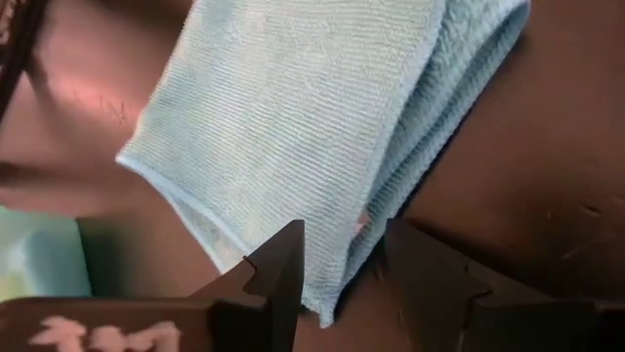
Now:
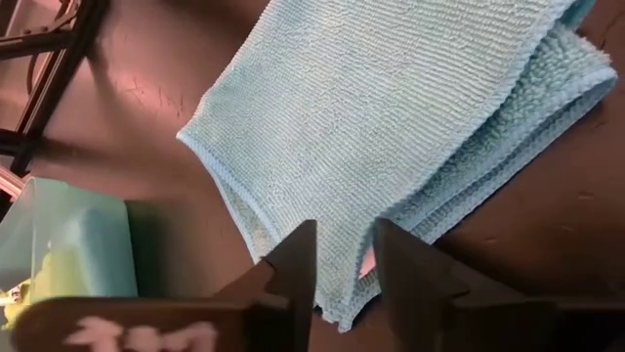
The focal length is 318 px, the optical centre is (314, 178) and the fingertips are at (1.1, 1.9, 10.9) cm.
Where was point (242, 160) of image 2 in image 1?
[191, 171]
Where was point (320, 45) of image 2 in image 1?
[250, 38]
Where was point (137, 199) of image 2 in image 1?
[89, 216]
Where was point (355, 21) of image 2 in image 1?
[279, 6]
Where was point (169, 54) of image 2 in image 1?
[107, 61]
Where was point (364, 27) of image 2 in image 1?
[288, 10]
